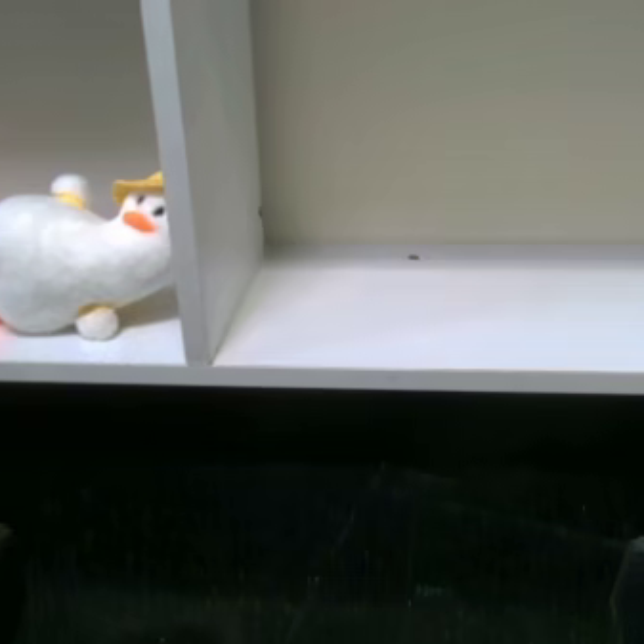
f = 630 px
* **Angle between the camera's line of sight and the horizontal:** 26 deg
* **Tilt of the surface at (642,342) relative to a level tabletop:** 0 deg
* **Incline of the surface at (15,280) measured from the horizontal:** 81 deg
